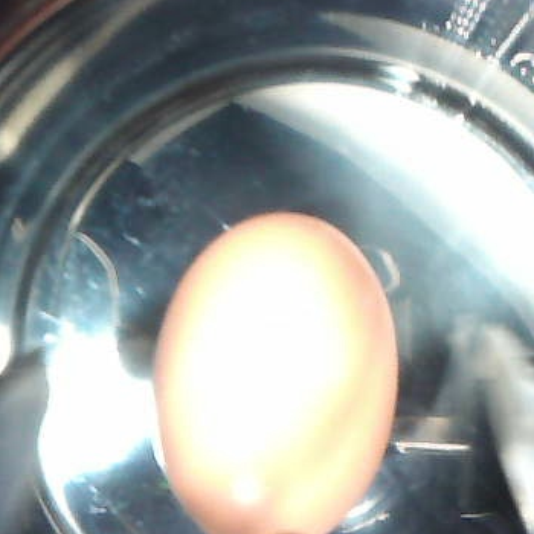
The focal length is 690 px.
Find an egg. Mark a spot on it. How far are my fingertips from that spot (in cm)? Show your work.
Where the fingertips would meet: pixel (276, 361), depth ≈ 13.4 cm
Egg: pixel (276, 376), depth ≈ 10.1 cm
Forward = object depth - fingertip depth = 10.1 - 13.4 = -3.3 cm
Right of the fingertips ≈ 0.0 cm
Down from the fingertips ≈ -0.4 cm
Total distance = √(forward² + right² + down²) = √((-3.3)² + 0.0² + (-0.4)²) = 3.3 cm
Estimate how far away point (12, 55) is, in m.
0.128
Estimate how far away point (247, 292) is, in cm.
10.6
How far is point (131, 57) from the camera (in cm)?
14.3
